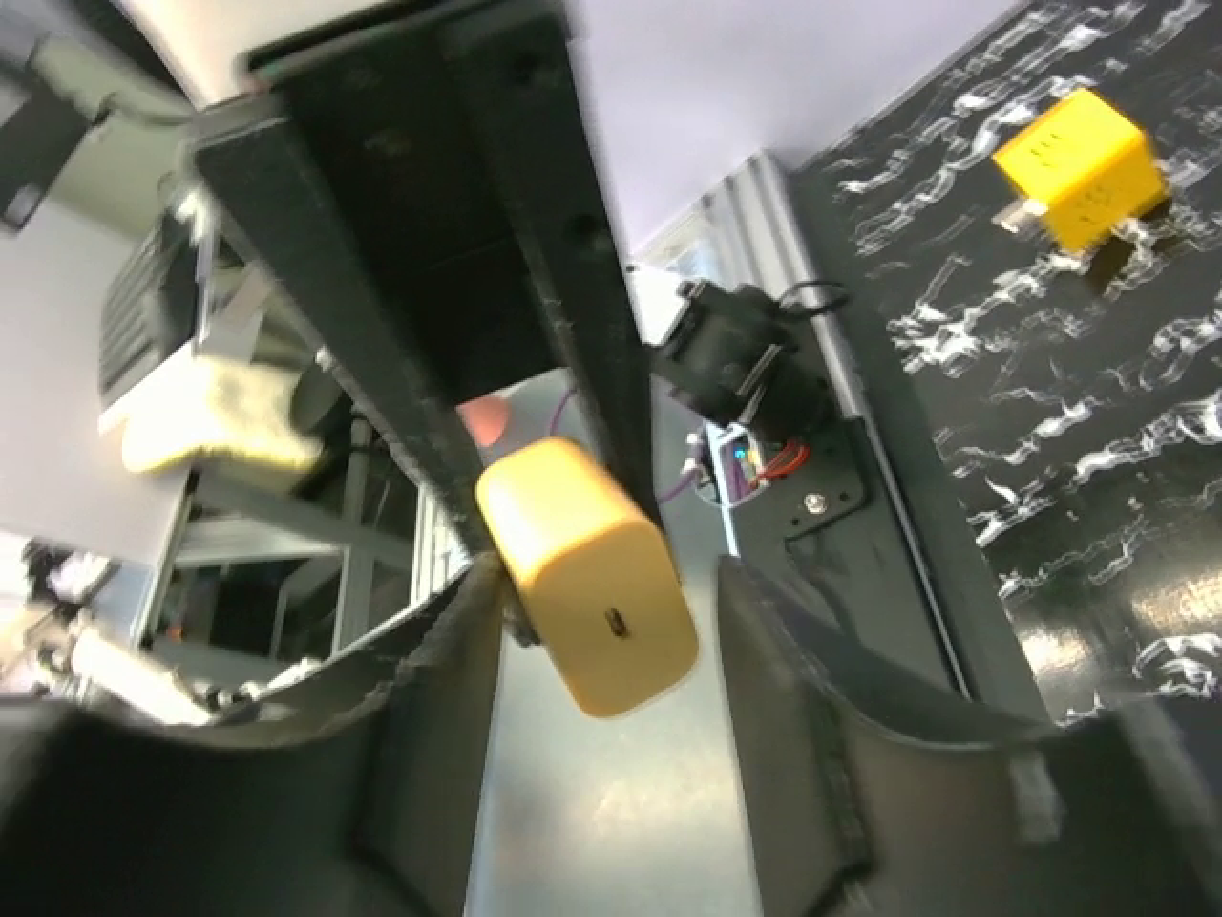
[request] Please determine how far apart the yellow cube located at (1079, 169) and the plug located at (585, 572) are. Use centimeters. Reply in plain English.
[reply] The segment joining the yellow cube and the plug has a length of 43.9 cm.
[request] Give the depth of the yellow cube relative to the camera. Use centimeters. Reply in plain English.
[reply] Judging by eye, the yellow cube is 42.2 cm from the camera.
[request] Edge to edge, how wide is the plug in centimeters? Reply in plain English.
[reply] The estimated width of the plug is 2.7 cm.
